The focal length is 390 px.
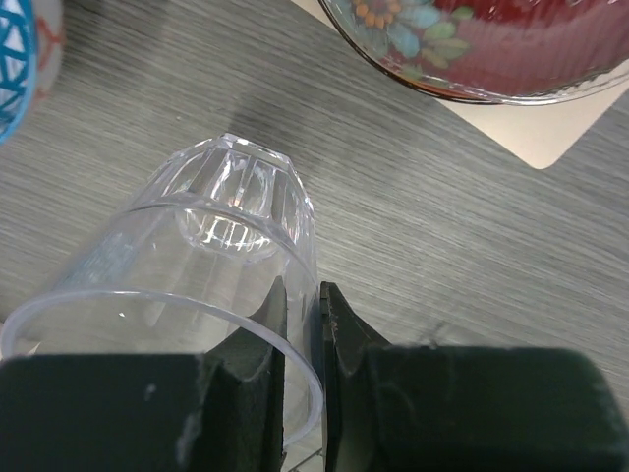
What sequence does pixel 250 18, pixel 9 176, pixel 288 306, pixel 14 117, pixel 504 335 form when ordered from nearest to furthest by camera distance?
1. pixel 288 306
2. pixel 14 117
3. pixel 250 18
4. pixel 9 176
5. pixel 504 335

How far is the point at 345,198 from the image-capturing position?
7.97 inches

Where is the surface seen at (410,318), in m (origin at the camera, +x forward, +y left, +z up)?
(0.242, -0.059, -0.050)

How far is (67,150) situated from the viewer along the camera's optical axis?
0.663 ft

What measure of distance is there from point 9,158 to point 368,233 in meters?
0.200

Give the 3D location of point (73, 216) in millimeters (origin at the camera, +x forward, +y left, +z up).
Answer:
(224, 142, 12)

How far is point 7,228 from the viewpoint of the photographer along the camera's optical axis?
233 mm

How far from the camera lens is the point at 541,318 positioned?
0.233 m

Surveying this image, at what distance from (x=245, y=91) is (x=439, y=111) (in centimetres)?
9.0

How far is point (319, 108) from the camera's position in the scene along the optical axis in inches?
7.08

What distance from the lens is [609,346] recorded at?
240 millimetres

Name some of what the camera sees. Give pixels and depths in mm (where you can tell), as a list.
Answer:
- clear glass cup (196, 245)
- small red floral plate (492, 39): 145 mm
- tabletop (442, 256): 216 mm

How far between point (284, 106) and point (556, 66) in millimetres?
112

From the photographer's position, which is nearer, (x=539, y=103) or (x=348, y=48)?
(x=539, y=103)

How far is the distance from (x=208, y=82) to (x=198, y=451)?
0.177 meters

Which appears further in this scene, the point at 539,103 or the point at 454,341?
the point at 454,341

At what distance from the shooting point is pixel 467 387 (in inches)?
1.27

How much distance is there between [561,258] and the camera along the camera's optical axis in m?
0.210
